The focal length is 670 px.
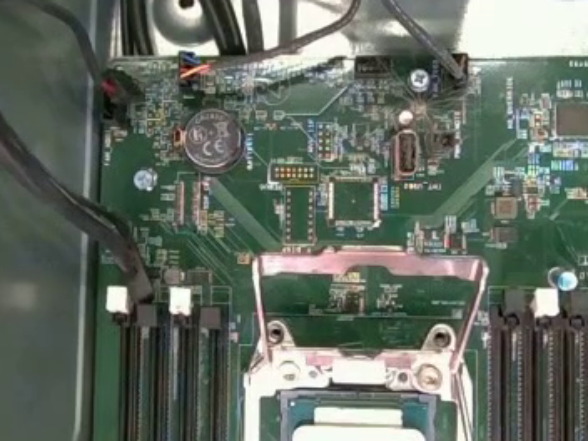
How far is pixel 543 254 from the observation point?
0.224 meters

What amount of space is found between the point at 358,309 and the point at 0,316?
11.2 cm

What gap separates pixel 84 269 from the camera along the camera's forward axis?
0.224m

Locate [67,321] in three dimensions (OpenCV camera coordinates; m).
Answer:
(-0.073, 0.032, 0.214)

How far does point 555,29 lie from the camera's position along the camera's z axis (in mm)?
239

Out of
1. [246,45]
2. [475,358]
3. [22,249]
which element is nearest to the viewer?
[22,249]

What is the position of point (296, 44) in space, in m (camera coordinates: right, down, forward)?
(0.001, -0.056, 0.210)

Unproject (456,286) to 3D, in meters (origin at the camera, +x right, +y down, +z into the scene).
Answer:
(0.055, 0.022, 0.226)

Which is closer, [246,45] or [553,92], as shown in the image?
[553,92]

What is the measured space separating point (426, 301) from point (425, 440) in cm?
4.4

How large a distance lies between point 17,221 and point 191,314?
0.066m

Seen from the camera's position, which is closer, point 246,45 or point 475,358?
point 475,358

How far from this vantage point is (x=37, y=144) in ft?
0.615

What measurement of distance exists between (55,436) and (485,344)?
0.140m

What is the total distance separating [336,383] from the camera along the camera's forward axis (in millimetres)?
222

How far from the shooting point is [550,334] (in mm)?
216

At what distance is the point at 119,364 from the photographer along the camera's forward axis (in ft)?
0.737

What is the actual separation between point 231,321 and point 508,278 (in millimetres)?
94

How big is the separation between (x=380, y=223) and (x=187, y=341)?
0.076m

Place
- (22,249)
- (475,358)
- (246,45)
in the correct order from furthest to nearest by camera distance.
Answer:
(246,45)
(475,358)
(22,249)

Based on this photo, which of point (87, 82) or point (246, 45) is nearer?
point (87, 82)

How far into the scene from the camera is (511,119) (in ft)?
0.740

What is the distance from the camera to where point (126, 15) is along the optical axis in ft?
0.814
